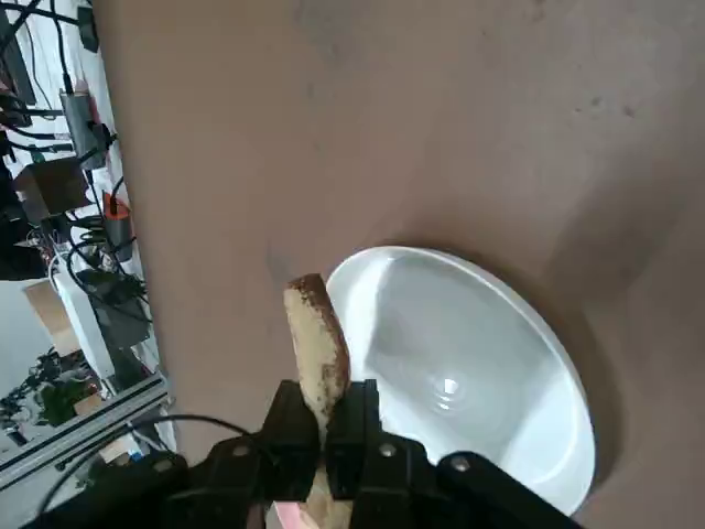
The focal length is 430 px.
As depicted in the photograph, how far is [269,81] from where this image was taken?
27.7 centimetres

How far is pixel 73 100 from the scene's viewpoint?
1.740ft

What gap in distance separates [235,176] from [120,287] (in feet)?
1.58

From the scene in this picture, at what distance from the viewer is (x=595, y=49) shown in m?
0.15

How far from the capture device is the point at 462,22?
0.18 meters

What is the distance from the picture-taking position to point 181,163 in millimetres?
414

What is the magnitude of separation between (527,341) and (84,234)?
661 mm

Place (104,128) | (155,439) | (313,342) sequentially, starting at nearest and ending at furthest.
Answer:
(313,342)
(104,128)
(155,439)

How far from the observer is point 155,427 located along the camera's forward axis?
107.3 cm

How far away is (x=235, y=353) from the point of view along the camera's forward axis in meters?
0.50

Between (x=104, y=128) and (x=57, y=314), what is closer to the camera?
(x=104, y=128)

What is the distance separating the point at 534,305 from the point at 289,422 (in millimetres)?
137

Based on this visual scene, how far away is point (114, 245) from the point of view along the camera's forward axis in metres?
0.63

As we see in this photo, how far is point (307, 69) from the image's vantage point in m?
0.25

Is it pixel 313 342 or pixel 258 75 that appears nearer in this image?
pixel 313 342

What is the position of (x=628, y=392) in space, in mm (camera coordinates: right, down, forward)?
(120, 55, 186)

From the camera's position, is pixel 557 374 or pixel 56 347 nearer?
pixel 557 374

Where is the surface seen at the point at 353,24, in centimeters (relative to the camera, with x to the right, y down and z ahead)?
(-0.2, -12.4, 21.5)

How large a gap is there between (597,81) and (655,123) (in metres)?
0.03

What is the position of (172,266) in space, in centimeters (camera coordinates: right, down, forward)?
(-23.3, -0.4, 54.0)

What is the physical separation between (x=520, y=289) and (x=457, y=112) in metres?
0.09

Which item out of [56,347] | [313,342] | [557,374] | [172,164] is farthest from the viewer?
[56,347]

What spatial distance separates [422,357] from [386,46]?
6.95 inches
